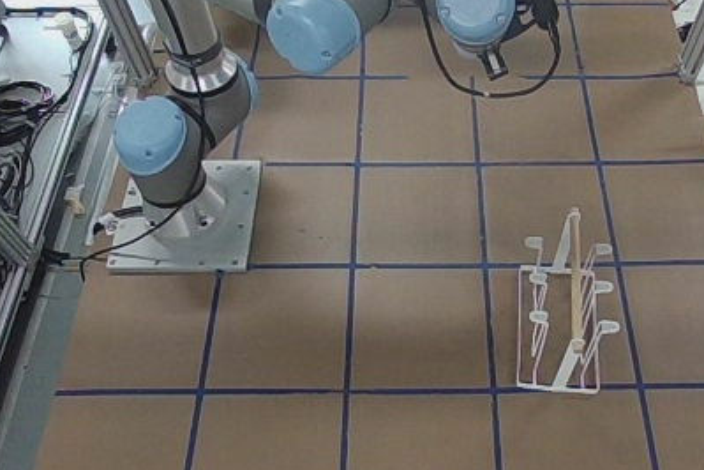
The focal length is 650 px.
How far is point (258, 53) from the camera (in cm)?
145.7
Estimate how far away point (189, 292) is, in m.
1.16
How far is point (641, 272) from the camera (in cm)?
117.2
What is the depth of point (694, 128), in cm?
134.4
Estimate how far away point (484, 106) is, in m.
1.38
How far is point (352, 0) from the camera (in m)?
0.59
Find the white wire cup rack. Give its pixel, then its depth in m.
(556, 345), 1.085 m
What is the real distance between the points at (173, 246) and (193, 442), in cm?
37.0
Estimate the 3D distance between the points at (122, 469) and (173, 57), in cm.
64.3
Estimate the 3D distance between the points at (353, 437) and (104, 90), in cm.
213.1
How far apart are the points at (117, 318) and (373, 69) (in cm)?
75.1
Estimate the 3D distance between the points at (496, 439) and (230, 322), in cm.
49.3
